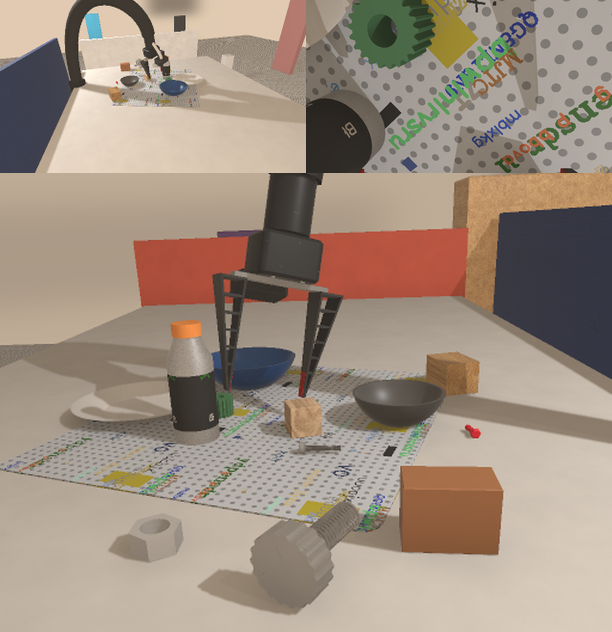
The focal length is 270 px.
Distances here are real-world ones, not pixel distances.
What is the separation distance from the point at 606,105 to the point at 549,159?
40 mm

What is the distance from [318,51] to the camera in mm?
158

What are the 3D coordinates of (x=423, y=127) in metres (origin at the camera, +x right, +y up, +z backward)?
(-0.020, -0.023, -0.156)

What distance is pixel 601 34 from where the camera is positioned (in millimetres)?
118

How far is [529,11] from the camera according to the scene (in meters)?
0.123

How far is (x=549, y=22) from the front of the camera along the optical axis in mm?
122

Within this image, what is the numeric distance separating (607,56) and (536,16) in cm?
3.6

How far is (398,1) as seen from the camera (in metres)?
0.114

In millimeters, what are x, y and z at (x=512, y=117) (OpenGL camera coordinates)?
(28, -16, -141)

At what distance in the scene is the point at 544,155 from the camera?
0.469 feet

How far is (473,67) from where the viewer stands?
5.42 inches

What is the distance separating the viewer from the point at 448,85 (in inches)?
5.68

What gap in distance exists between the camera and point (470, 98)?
0.143m

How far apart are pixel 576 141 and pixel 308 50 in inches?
6.17

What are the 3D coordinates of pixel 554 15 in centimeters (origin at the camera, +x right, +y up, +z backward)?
(4.3, 3.2, -12.1)
